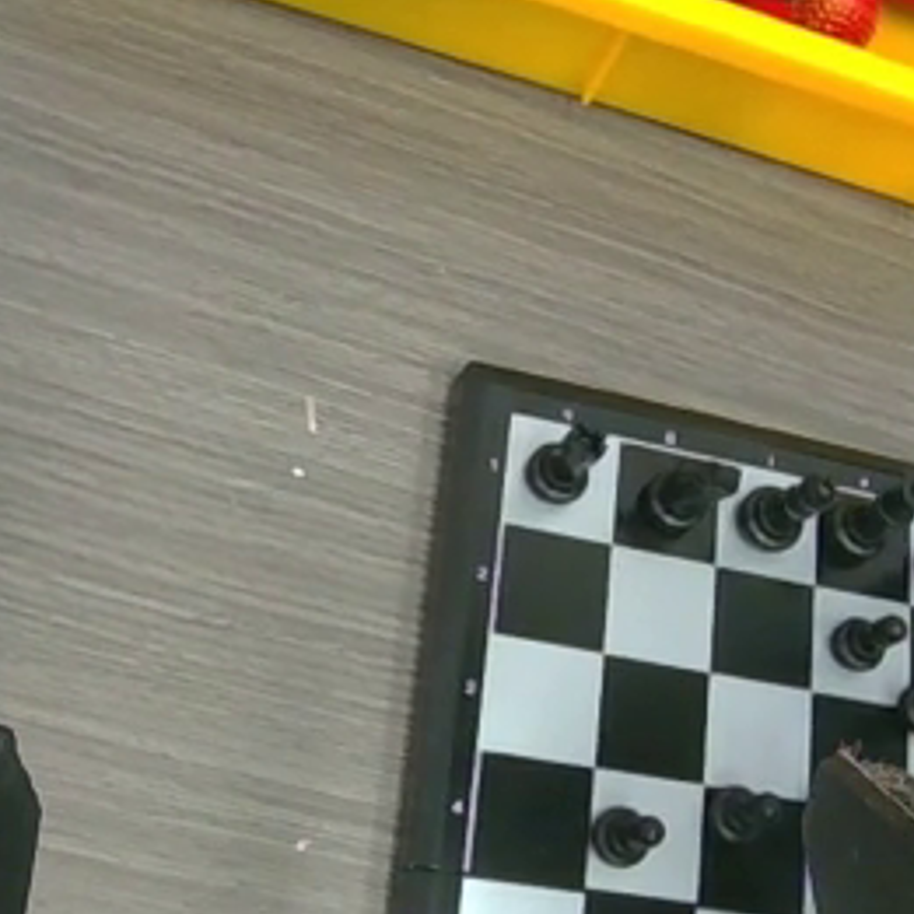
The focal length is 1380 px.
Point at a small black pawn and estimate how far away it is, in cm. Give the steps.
Position in the image: (562, 464)
Endpoints: (536, 494), (598, 432)
Span in pixels = √((598 - 536)² + (494 - 432)²) = 88 px
True span ≈ 2.4 cm
Depth = focal length · true span / span in pixels = 1380 · 2.4 / 88 = 37.6 cm
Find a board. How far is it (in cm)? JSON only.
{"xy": [614, 663], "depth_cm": 36.9}
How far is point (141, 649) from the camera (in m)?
0.35
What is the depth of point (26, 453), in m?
0.36
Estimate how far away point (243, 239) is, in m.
0.39
